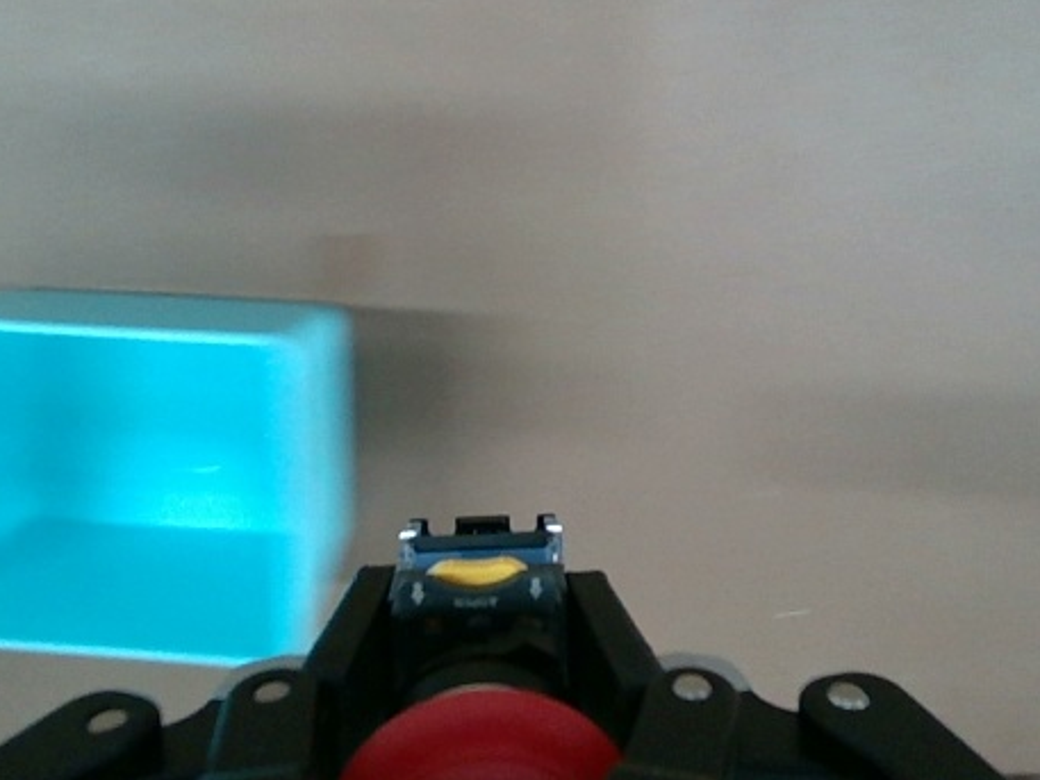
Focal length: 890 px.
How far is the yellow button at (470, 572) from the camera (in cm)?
13.6
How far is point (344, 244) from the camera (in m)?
0.33
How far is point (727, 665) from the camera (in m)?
0.35
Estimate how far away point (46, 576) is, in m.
0.32
